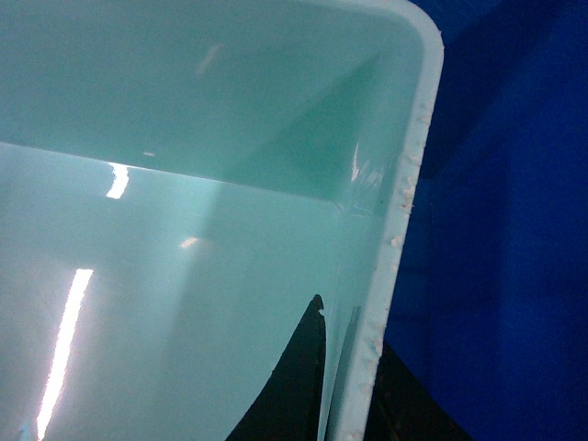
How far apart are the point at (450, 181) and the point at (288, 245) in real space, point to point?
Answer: 10.2 centimeters
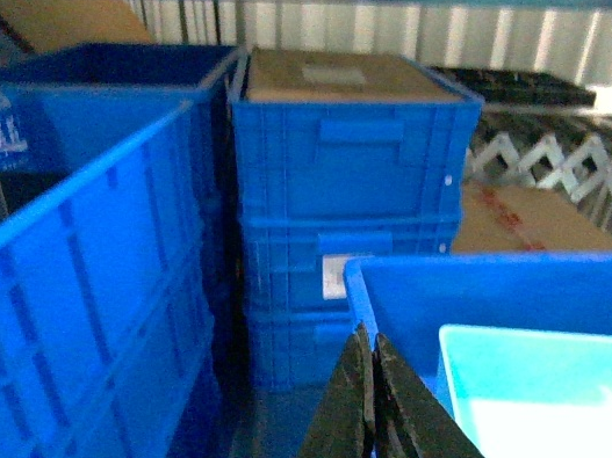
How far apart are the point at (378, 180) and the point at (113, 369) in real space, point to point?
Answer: 38.6 centimeters
